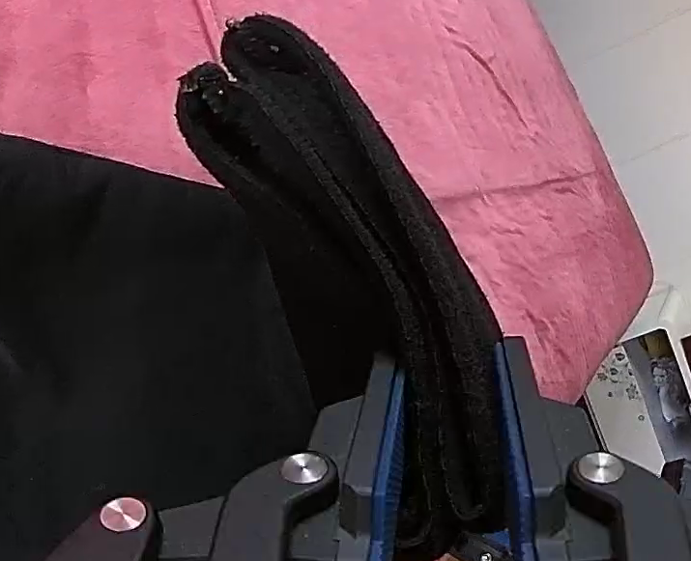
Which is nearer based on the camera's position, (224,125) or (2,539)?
(224,125)

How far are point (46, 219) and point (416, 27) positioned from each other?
54.1 cm

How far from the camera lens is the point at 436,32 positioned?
674mm

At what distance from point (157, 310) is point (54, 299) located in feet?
0.15

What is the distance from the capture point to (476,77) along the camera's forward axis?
727 mm

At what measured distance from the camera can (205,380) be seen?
9.80 inches

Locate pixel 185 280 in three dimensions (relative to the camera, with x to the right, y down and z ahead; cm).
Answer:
(-7.1, 0.1, 25.7)

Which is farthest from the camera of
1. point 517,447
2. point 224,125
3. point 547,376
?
point 547,376

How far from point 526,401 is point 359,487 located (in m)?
0.03

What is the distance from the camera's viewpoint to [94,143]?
268 millimetres

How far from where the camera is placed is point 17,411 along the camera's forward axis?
18.0 centimetres

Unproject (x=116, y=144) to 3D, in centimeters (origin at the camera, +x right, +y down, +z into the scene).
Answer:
(-11.8, -6.4, 27.9)

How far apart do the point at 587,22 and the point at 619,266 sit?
3.415 feet

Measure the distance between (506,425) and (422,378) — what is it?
0.02 meters

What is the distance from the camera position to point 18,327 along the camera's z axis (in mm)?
189

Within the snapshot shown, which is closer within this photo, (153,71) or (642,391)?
(153,71)

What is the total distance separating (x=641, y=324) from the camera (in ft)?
5.20

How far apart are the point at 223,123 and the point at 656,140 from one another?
177.4cm

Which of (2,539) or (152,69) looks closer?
(2,539)

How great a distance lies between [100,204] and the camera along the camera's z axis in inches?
9.16

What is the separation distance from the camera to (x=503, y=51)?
883 mm

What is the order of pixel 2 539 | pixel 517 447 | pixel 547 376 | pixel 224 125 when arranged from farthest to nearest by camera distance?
pixel 547 376, pixel 2 539, pixel 224 125, pixel 517 447

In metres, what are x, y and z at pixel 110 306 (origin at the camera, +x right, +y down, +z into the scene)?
(-0.094, 0.013, 0.224)
